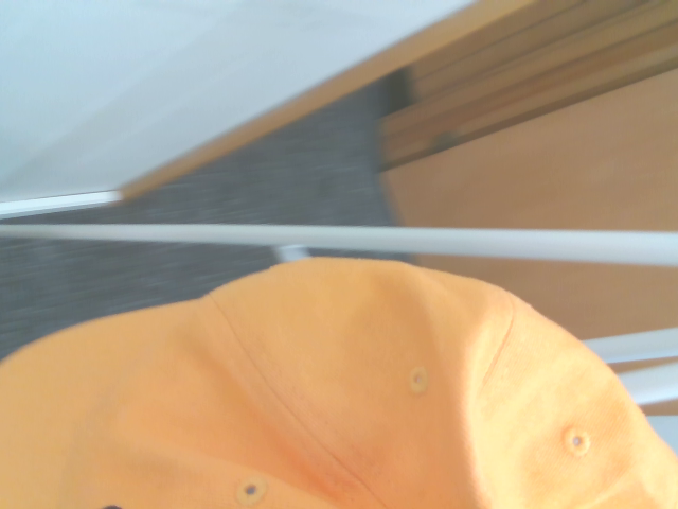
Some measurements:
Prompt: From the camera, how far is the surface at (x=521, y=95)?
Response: Close to 1.51 meters.

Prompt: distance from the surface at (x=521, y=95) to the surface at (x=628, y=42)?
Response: Straight line: 0.25 meters.

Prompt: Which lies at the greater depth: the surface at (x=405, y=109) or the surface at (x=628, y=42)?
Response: Looks like the surface at (x=405, y=109).

